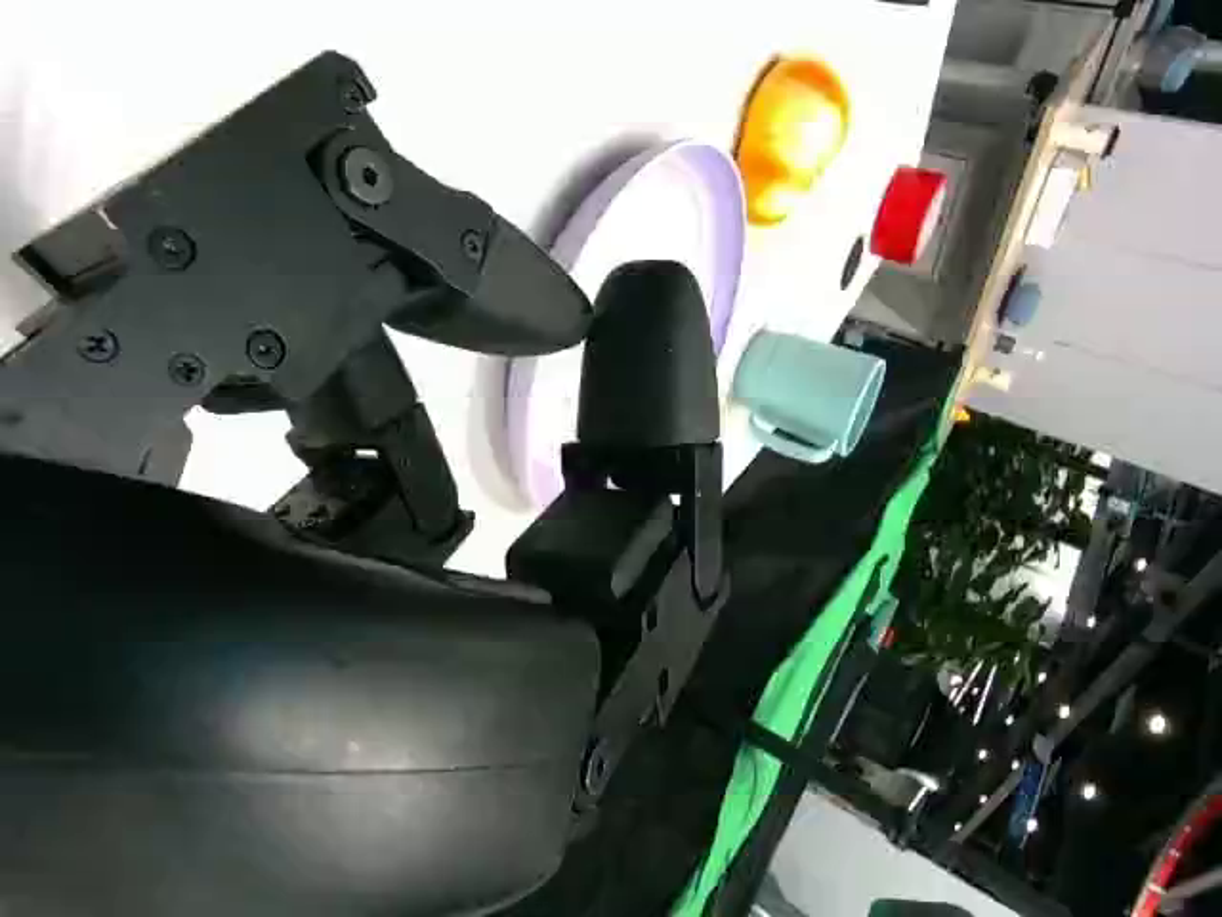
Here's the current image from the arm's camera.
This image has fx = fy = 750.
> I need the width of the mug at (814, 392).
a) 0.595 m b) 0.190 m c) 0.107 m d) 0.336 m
c
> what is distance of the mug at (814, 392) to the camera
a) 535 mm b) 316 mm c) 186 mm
a
